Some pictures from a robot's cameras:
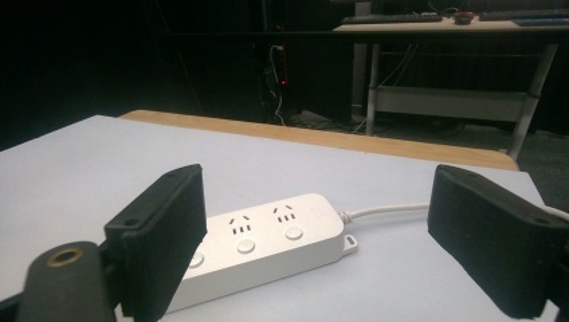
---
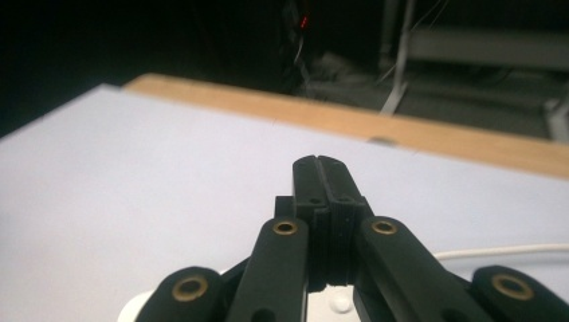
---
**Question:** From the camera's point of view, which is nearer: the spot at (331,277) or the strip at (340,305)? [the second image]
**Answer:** The nearer one is the spot at (331,277).

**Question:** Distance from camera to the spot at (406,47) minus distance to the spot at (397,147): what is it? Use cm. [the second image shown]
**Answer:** It's 123 cm deeper.

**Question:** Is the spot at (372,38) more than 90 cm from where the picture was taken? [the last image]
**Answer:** Yes

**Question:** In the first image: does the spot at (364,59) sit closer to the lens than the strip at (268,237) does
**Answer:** No

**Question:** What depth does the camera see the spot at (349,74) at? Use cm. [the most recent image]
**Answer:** It's roughly 215 cm from the lens.

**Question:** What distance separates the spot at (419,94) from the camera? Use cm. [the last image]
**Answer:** Around 190 cm.

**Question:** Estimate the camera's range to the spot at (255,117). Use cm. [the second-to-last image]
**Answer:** Around 186 cm.

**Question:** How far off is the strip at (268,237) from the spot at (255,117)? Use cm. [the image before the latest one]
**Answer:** About 165 cm, straight-line.

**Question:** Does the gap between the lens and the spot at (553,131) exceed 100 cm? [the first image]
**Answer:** Yes

